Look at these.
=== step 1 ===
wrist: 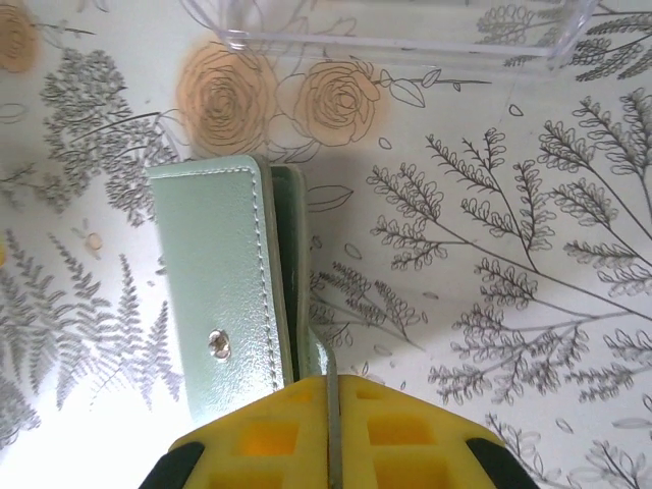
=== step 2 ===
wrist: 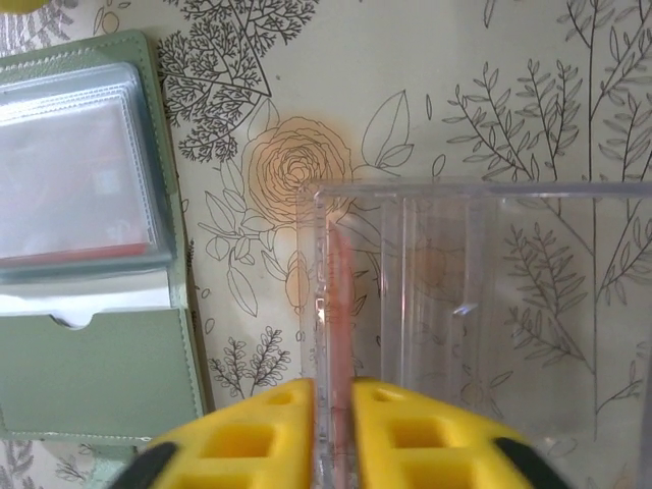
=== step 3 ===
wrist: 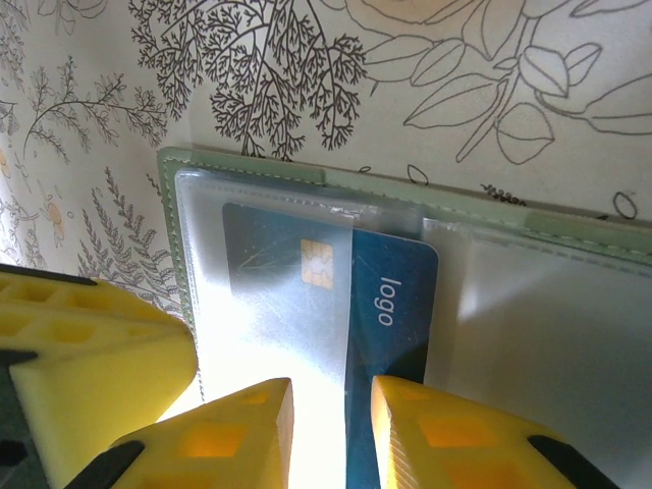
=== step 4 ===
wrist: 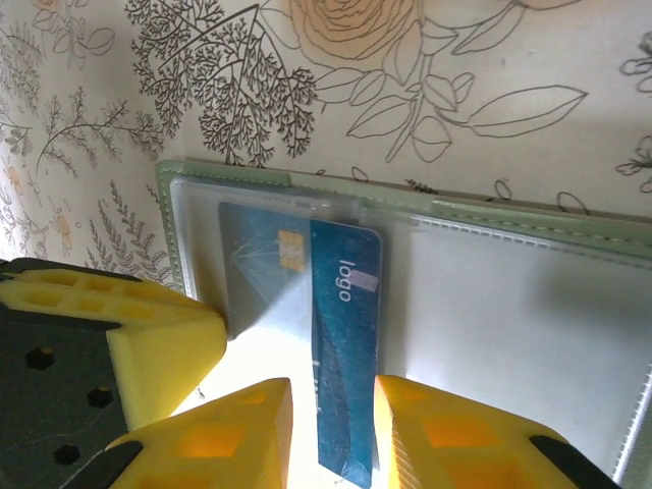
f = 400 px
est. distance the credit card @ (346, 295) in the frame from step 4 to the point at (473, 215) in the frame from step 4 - 1.5 in
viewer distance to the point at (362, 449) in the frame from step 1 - 2.4 in
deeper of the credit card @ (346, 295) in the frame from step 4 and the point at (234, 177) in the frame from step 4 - The point at (234, 177) in the frame from step 4
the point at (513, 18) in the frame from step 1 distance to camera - 4.1 in
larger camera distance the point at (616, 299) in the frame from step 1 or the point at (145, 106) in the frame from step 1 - The point at (145, 106) in the frame from step 1
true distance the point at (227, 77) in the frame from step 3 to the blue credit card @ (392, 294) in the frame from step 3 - 2.7 in
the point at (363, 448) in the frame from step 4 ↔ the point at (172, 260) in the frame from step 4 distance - 3.9 in
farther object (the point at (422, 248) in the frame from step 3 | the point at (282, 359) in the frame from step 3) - The point at (282, 359) in the frame from step 3
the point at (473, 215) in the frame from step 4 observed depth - 3.3 in
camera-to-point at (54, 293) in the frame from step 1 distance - 7.6 in
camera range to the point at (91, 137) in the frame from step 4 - 6.8 in
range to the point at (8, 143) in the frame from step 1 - 7.1 in
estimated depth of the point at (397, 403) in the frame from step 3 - 3.0 in
